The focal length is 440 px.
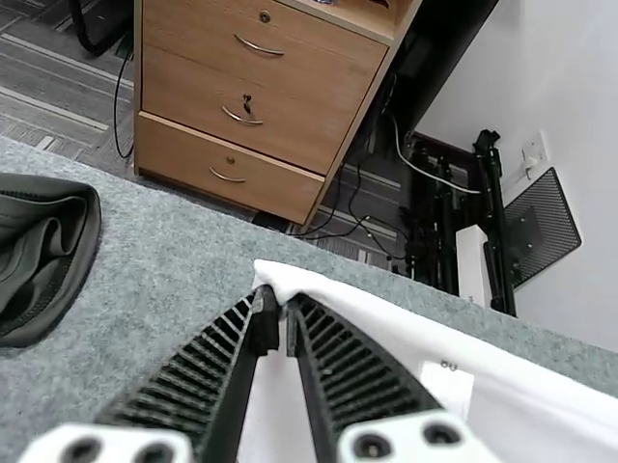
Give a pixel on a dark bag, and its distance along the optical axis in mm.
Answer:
(39, 251), 254 mm

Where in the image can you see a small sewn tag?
(450,379)

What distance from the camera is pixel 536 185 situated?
1238 mm

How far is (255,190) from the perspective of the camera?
1.146m

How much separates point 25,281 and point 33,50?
55.35 inches

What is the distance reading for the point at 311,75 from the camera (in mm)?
899

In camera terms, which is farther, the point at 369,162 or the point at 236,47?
the point at 369,162

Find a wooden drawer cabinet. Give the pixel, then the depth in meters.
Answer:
(241,96), 0.963 meters

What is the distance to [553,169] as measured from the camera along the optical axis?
1.186 metres

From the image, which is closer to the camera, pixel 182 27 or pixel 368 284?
pixel 368 284

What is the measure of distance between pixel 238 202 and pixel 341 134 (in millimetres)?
354

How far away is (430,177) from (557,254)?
0.531 m

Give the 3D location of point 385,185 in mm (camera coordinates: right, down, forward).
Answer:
(298, -137, 1474)

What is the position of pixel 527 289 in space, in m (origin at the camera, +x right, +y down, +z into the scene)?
(0.592, 0.163, 1.131)

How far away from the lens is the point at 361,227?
133.1 cm

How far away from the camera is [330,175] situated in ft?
3.539

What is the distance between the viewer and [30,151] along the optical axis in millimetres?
310

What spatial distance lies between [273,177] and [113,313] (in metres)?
0.862

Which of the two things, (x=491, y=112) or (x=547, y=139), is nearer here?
(x=547, y=139)

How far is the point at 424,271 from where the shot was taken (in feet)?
4.164
